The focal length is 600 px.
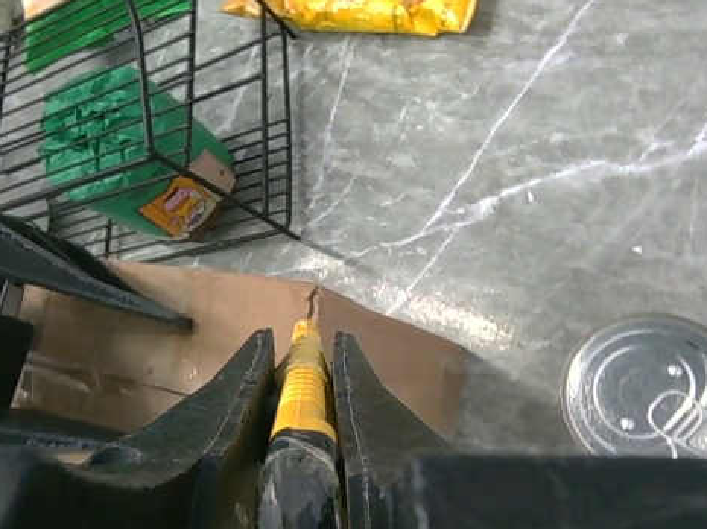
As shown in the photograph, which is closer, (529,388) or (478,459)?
(478,459)

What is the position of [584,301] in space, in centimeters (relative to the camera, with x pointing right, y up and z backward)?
(14.6, -2.4, -38.5)

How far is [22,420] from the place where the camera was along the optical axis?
0.212 m

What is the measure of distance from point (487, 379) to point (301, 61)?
32.2 cm

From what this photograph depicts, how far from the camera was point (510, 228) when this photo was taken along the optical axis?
41.7 centimetres

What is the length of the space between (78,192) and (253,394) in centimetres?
38.7

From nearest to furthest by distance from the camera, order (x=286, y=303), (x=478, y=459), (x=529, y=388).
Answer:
1. (x=478, y=459)
2. (x=286, y=303)
3. (x=529, y=388)

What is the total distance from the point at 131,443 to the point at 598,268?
360mm

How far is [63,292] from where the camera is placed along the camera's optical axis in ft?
0.715

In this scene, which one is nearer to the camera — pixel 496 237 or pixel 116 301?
pixel 116 301

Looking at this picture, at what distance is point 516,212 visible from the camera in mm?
419

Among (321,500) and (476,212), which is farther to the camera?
(476,212)

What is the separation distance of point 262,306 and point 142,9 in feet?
1.686

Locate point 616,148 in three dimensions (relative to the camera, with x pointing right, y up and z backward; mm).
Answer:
(172, 76, -400)

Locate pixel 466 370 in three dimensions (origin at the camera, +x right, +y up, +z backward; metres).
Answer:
(0.075, -0.071, -0.406)

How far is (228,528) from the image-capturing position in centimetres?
7.3

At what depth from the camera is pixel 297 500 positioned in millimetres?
76

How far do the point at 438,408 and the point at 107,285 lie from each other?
224 mm

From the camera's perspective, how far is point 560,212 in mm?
406

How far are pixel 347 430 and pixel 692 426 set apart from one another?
0.225m

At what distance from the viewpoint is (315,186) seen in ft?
1.633

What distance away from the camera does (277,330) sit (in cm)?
22.2

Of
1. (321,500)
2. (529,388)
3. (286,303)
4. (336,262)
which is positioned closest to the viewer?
(321,500)
